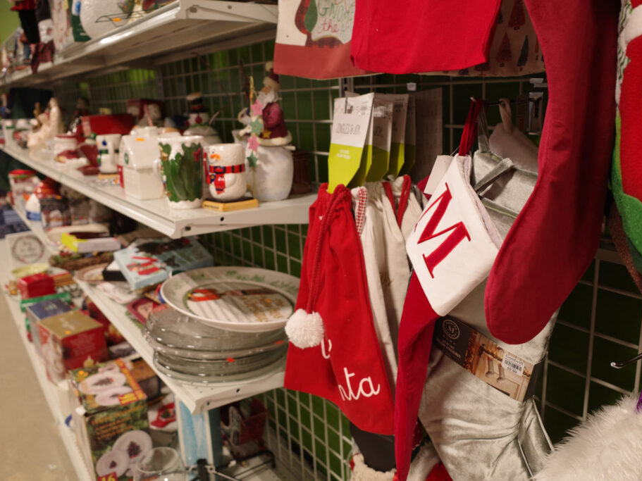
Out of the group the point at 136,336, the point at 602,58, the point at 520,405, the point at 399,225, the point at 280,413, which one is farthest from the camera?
the point at 280,413

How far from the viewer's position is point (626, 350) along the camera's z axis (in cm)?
73

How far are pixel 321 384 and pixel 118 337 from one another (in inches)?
57.4

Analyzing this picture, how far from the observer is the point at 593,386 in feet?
2.53

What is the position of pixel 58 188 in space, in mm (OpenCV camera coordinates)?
(-1296, -257, 2577)

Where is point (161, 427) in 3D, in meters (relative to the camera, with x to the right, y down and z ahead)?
(-0.54, 0.64, 1.77)

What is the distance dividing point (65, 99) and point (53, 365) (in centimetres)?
230

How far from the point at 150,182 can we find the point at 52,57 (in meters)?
1.14

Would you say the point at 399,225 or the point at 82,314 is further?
the point at 82,314

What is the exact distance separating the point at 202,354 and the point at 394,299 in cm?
51

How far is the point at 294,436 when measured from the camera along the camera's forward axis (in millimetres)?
1689

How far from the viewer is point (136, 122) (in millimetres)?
1998

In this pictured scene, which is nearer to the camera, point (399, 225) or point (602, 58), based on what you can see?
point (602, 58)

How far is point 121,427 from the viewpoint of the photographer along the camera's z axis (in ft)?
5.17

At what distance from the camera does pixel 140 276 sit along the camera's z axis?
155cm

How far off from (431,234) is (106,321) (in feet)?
6.43

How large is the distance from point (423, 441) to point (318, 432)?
717 millimetres

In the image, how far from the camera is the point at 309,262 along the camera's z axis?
3.00 feet

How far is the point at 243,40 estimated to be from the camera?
1.38 m

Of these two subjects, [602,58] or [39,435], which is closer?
[602,58]

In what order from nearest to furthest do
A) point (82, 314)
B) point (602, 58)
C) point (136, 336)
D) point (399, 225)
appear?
point (602, 58) < point (399, 225) < point (136, 336) < point (82, 314)

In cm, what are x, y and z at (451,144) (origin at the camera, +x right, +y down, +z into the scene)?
(23, -17, 91)

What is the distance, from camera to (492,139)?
0.67m
